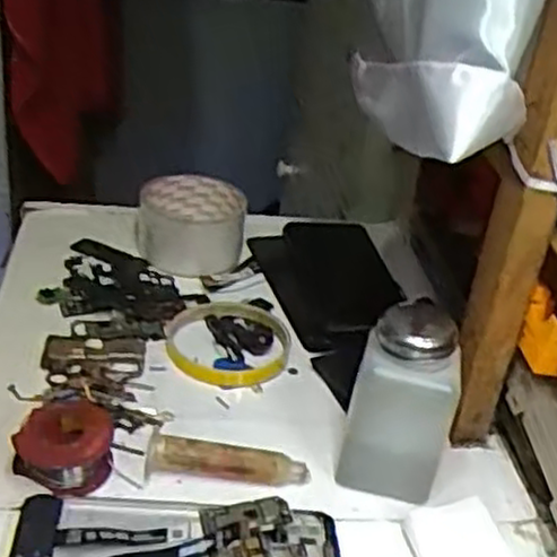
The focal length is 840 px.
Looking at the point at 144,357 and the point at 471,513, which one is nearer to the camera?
the point at 471,513

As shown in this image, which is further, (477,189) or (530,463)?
(477,189)

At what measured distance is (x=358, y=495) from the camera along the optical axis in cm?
47.6

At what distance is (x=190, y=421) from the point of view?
0.510 metres

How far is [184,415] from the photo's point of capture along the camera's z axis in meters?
0.513

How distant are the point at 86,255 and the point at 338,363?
9.28 inches

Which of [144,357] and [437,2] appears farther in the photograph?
[144,357]

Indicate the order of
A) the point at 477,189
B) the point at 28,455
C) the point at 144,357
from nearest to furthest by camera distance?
the point at 28,455
the point at 144,357
the point at 477,189

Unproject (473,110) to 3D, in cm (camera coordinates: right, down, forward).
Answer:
(7.7, -6.6, 34.0)

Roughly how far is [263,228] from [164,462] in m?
0.323

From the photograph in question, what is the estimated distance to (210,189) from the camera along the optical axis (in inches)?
28.01

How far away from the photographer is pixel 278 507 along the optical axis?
431 millimetres

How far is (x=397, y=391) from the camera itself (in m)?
0.442

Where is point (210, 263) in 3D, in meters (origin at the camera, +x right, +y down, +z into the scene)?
(-0.054, -0.011, 0.669)

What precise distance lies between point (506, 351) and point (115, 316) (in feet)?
0.874

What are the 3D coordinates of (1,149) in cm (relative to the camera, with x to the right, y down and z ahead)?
(-45.5, -21.1, 138.8)

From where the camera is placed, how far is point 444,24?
0.342 m

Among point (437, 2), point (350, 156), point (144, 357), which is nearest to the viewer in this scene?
point (437, 2)

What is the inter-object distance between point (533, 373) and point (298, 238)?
29.3cm

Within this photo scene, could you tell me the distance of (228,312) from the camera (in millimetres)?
618

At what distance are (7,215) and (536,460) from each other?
1119 mm

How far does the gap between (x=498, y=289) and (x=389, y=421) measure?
9.5 cm

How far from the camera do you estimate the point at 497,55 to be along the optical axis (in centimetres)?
33.9
